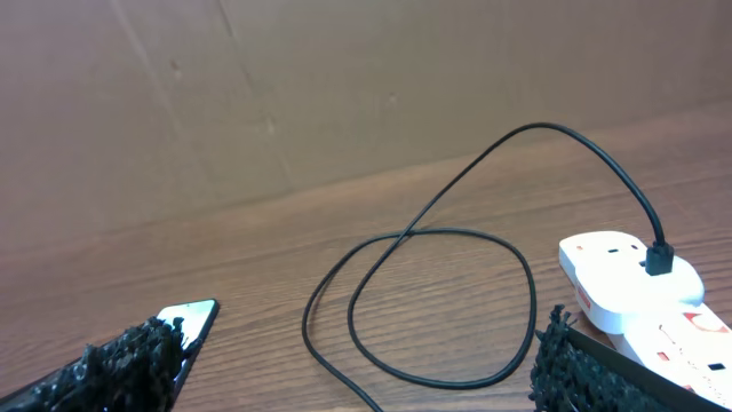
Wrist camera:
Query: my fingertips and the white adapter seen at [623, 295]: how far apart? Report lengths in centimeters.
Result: I'd put it at 22.8 centimeters.
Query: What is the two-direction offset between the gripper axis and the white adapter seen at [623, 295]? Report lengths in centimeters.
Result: You'd move 17.1 centimeters to the right and 8.5 centimeters down.
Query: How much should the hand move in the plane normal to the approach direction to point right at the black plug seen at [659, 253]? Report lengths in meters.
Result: The in-plane displacement from the gripper axis to the black plug seen at [659, 253] amounts to 0.190 meters to the right and 0.056 meters down.
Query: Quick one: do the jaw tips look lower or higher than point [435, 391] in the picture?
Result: The jaw tips are higher in the picture.
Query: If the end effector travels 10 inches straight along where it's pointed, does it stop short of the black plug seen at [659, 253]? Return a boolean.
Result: False
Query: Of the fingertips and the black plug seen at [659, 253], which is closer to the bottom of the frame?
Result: The fingertips are nearer the bottom of the frame than the black plug seen at [659, 253].
